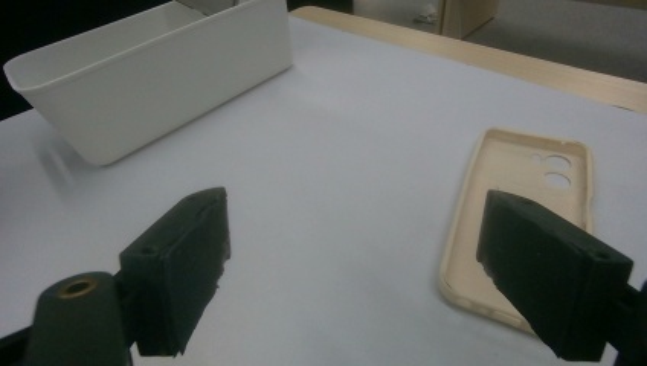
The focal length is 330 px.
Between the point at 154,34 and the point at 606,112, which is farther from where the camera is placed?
the point at 154,34

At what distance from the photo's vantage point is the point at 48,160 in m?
0.348

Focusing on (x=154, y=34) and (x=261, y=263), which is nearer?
(x=261, y=263)

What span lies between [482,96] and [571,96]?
0.257ft

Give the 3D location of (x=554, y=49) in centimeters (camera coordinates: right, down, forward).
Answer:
(118.4, -68.1, 168.1)

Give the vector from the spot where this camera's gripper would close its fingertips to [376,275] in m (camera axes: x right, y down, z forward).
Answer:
(0.026, 0.054, 0.104)

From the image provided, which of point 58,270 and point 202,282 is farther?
point 58,270

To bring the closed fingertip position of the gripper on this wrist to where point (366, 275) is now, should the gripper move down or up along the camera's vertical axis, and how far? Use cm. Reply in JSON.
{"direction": "down", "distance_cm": 5.4}

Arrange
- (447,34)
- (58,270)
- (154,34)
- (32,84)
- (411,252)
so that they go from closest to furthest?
(411,252), (58,270), (32,84), (154,34), (447,34)

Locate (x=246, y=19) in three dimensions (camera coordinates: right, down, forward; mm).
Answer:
(-81, -174, 351)

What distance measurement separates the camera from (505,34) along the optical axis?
1.858 m

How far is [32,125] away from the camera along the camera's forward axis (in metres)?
0.401

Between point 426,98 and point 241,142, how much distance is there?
0.195 meters

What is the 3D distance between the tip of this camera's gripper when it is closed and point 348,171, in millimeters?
174

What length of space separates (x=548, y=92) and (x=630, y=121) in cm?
7.0

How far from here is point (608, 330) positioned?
0.215 feet

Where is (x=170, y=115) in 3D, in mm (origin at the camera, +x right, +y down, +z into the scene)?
(-158, -70, 343)

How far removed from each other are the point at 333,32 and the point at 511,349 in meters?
0.444

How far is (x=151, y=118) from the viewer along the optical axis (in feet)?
1.090

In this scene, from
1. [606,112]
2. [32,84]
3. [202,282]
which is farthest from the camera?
[32,84]

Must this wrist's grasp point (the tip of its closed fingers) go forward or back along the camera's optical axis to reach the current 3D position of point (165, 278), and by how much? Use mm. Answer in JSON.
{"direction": "back", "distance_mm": 50}

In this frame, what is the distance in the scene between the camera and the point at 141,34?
15.41 inches

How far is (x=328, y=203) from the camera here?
264 millimetres

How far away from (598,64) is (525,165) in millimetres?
1786

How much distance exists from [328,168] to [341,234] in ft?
0.231

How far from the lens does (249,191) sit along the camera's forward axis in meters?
0.284

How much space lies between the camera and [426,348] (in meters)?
0.183
